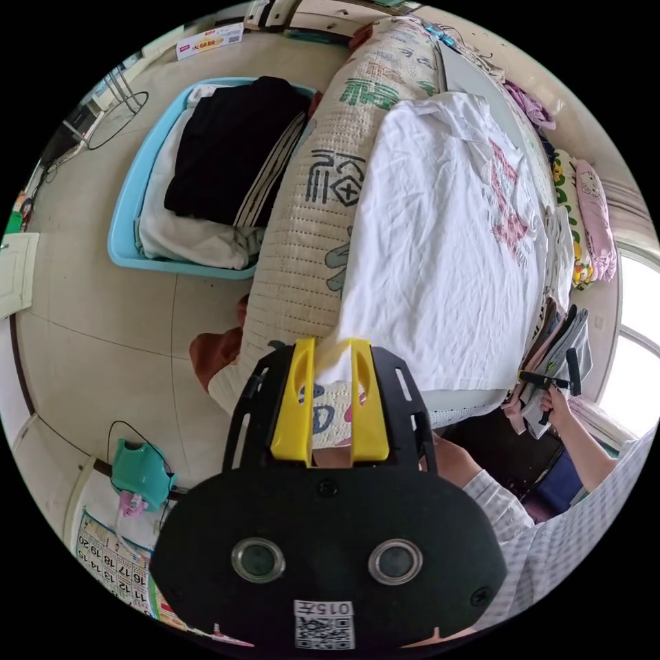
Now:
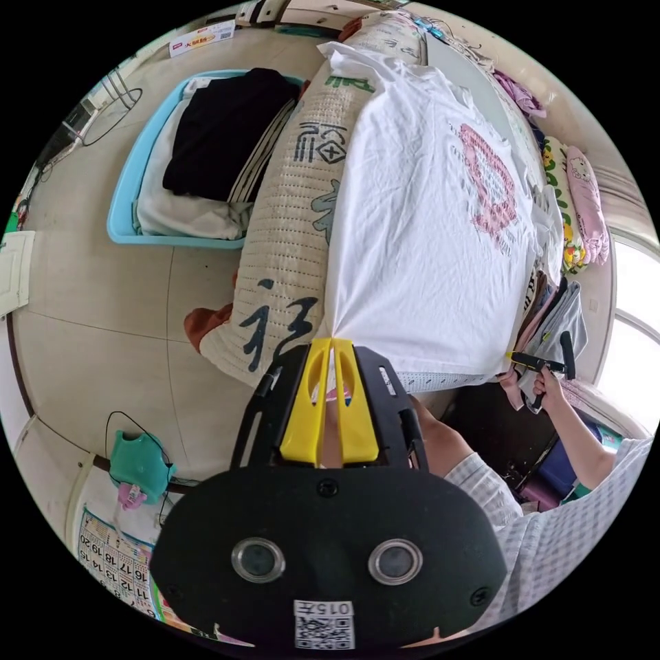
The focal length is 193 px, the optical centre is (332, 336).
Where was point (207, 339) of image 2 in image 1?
[215, 382]
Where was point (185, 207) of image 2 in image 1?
[189, 229]
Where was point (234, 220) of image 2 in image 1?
[241, 244]
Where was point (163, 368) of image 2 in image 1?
[167, 383]
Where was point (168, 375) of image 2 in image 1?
[172, 390]
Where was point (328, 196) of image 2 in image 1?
[345, 250]
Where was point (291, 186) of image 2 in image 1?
[303, 235]
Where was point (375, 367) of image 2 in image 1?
moved
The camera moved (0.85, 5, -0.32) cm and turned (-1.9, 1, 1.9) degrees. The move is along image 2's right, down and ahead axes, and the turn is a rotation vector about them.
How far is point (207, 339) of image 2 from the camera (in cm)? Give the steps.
In image 1: (215, 382)
Lens distortion: too large to triangulate
Estimated depth ≈ 21.7 cm
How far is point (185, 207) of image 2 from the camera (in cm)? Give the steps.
In image 1: (189, 229)
Lens distortion: too large to triangulate
Estimated depth ≈ 24.0 cm
